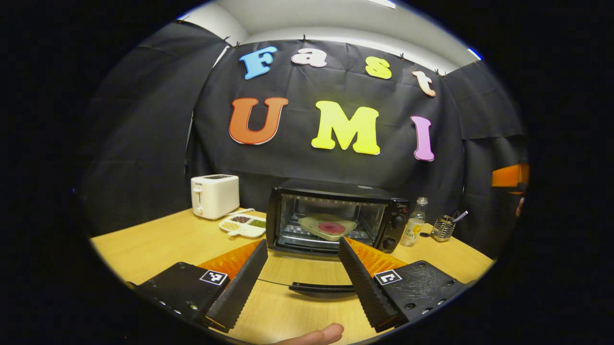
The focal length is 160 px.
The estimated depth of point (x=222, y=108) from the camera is 666 millimetres.
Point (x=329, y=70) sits 675 millimetres from the camera.
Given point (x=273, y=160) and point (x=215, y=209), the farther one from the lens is point (x=273, y=160).
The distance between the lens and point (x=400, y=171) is 649 millimetres.
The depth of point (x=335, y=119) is 678 millimetres.
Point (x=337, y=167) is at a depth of 673 millimetres.
